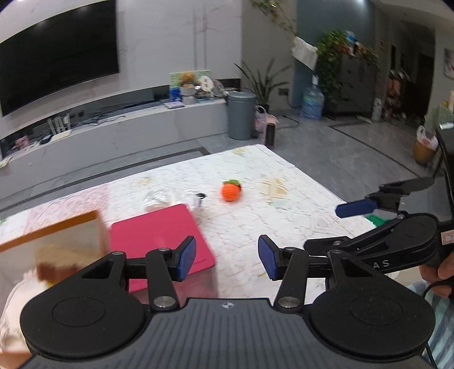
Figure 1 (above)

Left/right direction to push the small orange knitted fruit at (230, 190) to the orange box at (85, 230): left.
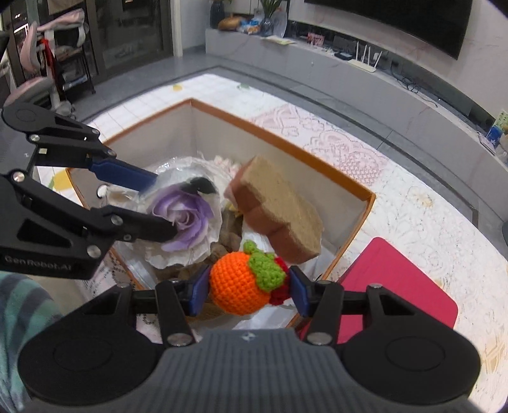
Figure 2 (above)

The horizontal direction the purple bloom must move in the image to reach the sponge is right.
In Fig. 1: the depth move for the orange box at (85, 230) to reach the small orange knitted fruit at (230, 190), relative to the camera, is farther
